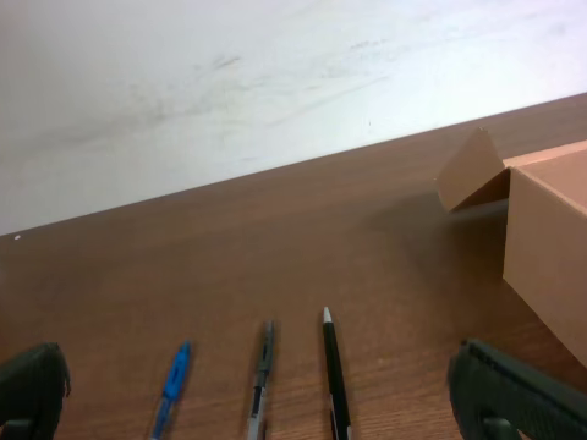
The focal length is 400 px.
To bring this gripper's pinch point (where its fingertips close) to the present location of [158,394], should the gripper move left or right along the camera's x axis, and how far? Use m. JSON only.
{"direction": "left", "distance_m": 0.096}

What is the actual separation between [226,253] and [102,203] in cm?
30.8

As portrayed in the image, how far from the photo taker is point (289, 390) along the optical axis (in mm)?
279

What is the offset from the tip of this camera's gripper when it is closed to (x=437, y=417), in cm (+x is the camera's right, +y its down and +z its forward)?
(9.4, 8.5, 15.0)

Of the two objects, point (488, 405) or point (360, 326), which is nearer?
point (488, 405)

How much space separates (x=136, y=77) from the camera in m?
0.540

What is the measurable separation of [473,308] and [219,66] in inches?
17.18

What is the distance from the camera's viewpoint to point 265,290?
377 mm

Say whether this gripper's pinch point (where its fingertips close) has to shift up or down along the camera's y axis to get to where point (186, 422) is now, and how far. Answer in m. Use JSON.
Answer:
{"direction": "down", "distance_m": 0.108}

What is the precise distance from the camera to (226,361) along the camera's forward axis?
0.313m

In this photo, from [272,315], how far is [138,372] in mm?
120

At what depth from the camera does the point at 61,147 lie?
1.895 feet

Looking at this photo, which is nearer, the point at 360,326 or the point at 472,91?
the point at 360,326

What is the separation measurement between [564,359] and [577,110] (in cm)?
44.3

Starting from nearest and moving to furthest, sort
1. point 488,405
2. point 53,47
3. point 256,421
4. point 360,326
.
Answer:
point 488,405 → point 256,421 → point 360,326 → point 53,47

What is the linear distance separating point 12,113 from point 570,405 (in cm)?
68.5

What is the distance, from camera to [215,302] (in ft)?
1.235

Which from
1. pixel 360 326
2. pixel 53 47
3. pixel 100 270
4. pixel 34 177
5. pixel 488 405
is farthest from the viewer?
pixel 34 177

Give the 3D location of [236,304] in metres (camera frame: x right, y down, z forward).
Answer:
(-0.053, 0.079, 0.367)

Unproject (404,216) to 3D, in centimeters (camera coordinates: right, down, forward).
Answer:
(11.8, -0.3, 43.6)

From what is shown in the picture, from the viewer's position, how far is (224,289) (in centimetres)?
39.2

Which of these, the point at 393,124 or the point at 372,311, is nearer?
the point at 372,311

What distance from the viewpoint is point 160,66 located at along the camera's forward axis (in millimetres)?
536

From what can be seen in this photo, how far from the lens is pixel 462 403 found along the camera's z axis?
93mm

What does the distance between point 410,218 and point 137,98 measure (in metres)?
0.407

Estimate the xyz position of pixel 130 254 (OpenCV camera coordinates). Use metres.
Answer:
(-0.208, 0.044, 0.490)

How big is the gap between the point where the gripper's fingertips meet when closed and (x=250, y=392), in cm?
21.0
